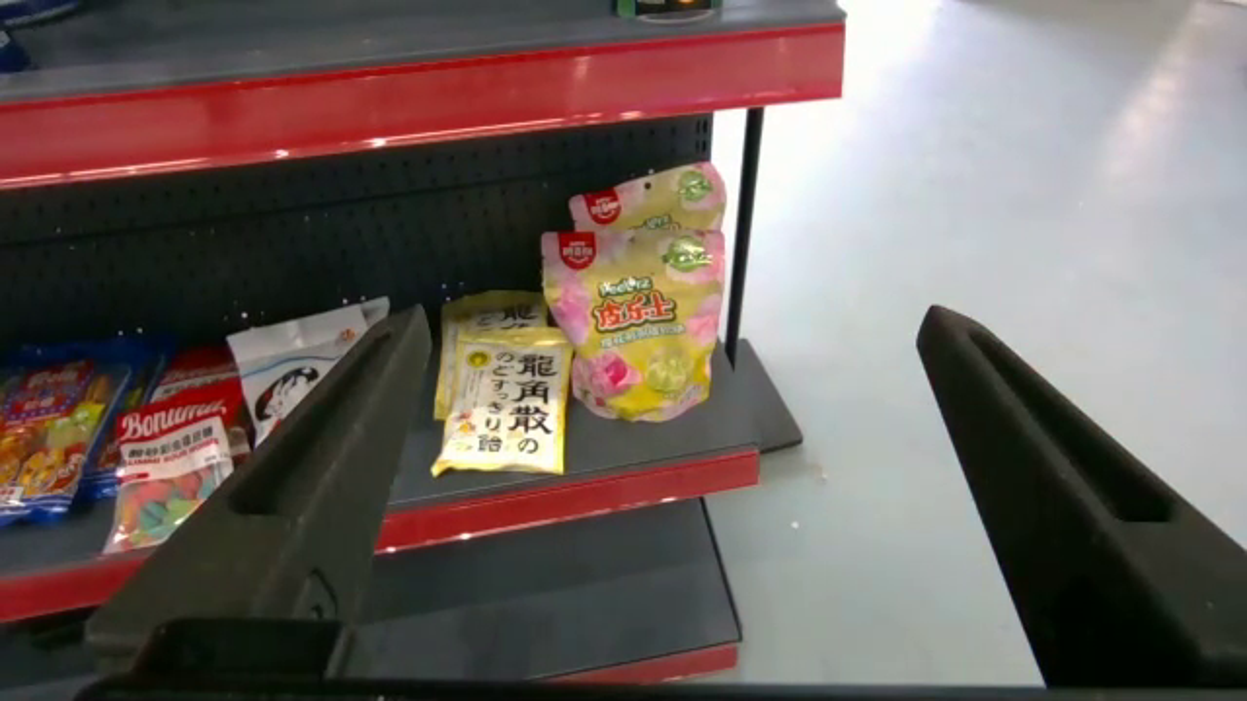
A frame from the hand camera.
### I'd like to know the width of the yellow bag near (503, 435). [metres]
0.122 metres

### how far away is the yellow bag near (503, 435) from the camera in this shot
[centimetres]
65.2 centimetres

